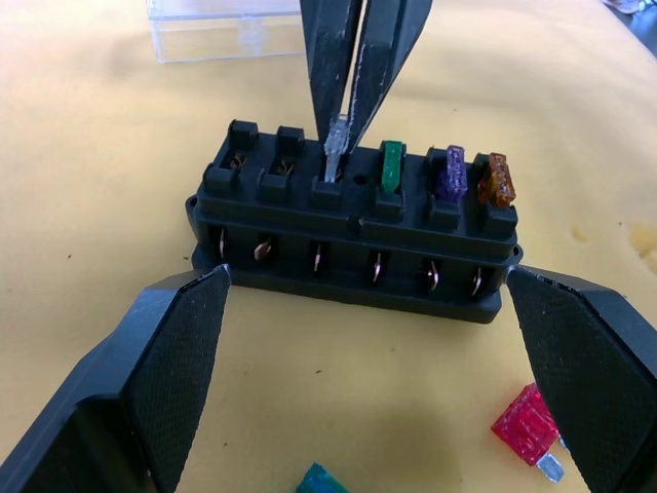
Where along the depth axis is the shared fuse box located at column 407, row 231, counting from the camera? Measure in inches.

4.4 inches

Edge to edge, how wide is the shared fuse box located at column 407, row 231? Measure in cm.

5.0 centimetres

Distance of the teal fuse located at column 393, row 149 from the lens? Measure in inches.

4.7 inches

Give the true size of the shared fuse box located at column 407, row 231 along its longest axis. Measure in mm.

92 millimetres

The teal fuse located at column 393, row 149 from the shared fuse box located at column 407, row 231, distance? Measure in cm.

2.5 centimetres

